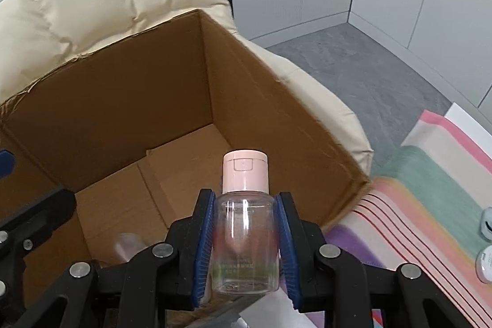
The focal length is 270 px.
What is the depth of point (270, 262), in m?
0.10
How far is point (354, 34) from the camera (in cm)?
138.9
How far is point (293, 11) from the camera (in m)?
1.24
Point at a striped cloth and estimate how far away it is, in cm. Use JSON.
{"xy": [440, 194], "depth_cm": 32.4}
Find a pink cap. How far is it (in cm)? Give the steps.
Location: (244, 171)
Edges: (222, 172), (268, 171)
Span in pixels = sqrt((268 - 222)**2 + (172 - 171)**2) = 46 px
Physical span ~ 2.0 cm
Depth = focal length * physical span / span in pixels = 270 * 2.0 / 46 = 11.7 cm
